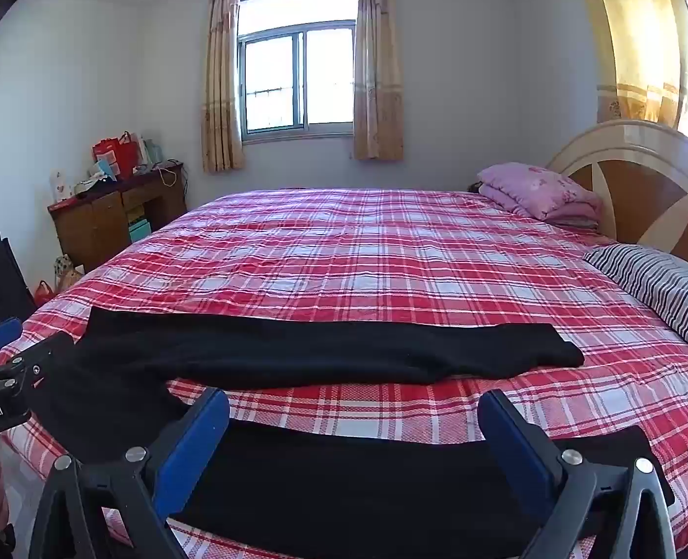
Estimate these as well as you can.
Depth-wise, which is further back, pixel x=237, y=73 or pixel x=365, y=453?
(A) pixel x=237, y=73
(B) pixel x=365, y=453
A

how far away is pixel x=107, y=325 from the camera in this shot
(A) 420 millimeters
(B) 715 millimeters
A

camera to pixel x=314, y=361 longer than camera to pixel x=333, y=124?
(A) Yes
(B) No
B

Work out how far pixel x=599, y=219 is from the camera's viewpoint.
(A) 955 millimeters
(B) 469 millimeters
A

